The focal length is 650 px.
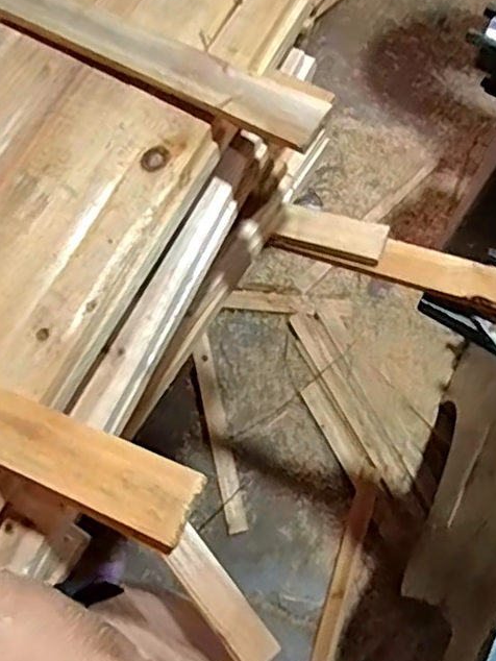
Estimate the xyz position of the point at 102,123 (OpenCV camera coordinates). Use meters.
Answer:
(-0.111, -0.158, 0.495)

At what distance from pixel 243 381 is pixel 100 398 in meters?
0.946

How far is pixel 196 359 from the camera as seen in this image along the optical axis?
140.2 centimetres

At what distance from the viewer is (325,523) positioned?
4.350 ft

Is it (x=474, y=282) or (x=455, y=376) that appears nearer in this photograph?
(x=474, y=282)

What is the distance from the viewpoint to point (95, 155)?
485mm

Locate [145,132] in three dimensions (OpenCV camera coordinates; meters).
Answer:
(-0.077, -0.148, 0.485)

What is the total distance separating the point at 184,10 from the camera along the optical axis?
0.532 meters

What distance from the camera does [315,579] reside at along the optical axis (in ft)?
4.206

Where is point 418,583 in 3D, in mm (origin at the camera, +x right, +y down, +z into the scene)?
(220, 324, 844)

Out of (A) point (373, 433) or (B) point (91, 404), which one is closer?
(B) point (91, 404)

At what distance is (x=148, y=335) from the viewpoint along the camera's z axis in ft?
1.602

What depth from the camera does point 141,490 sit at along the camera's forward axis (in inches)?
14.12

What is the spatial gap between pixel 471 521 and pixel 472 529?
17 millimetres

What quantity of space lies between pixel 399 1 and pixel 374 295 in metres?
0.864

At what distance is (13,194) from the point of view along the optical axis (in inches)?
18.96

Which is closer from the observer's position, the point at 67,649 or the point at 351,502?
the point at 67,649

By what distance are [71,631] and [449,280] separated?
1.493ft

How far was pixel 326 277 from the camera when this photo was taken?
1.486 m

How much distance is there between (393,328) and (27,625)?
4.077 feet

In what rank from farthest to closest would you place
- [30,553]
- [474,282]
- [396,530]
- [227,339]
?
[227,339] > [396,530] > [474,282] > [30,553]

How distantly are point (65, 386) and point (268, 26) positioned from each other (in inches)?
12.56

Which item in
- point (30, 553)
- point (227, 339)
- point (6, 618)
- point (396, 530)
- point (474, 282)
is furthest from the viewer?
point (227, 339)
